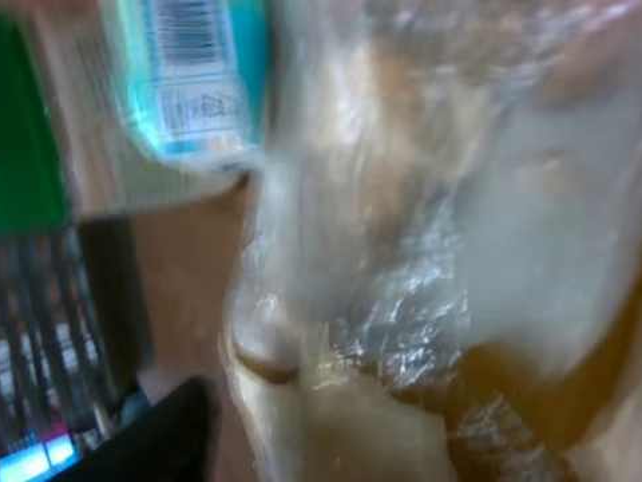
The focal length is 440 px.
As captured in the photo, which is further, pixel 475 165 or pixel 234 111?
pixel 234 111

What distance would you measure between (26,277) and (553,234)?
1.390 ft

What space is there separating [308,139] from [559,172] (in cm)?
7.6

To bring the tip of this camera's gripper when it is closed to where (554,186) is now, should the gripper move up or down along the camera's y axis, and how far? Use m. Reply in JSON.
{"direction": "up", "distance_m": 0.044}

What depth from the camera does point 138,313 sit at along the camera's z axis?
0.444 metres

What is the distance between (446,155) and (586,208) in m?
0.030

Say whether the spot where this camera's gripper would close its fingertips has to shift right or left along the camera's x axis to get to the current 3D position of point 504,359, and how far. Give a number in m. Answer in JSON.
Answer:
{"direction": "right", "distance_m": 0.031}

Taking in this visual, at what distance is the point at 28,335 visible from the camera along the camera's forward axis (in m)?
0.392

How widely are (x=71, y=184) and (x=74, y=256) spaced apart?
1.018 feet

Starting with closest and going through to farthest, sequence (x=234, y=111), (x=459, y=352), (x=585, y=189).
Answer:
(x=585, y=189) → (x=459, y=352) → (x=234, y=111)

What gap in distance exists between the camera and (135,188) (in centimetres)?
14.0

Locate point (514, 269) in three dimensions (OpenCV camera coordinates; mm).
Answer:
(35, 5, 76)

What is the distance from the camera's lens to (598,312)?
6.7 centimetres

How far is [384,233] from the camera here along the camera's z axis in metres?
0.106

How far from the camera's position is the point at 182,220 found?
25.6cm

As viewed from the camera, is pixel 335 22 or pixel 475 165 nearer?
pixel 475 165

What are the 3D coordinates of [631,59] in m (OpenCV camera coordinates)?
(0.045, -0.026, 0.059)

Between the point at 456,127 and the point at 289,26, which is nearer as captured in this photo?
the point at 456,127

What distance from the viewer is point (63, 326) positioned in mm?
410

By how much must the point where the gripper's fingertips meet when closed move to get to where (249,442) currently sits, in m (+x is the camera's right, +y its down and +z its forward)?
(-0.045, 0.078, 0.151)

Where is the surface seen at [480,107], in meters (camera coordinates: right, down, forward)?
(0.031, -0.026, 0.081)

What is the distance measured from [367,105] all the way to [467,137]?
0.101ft

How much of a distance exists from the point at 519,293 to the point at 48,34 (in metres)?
0.141

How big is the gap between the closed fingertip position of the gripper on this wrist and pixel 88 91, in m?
0.108

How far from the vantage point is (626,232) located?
6.0 cm

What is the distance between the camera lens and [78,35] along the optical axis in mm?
129

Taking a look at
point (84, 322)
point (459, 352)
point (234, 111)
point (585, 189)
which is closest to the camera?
point (585, 189)
